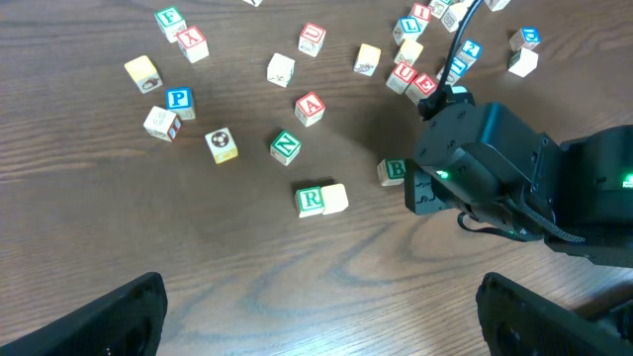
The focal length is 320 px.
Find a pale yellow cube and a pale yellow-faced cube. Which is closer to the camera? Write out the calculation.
Pale yellow cube: at (332, 192), depth: about 40.2 cm
Pale yellow-faced cube: at (368, 59), depth: about 47.2 cm
Comparison: 40.2 < 47.2
Closer to the camera: pale yellow cube
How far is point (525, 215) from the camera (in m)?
0.238
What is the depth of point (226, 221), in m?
0.398
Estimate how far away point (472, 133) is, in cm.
22.1
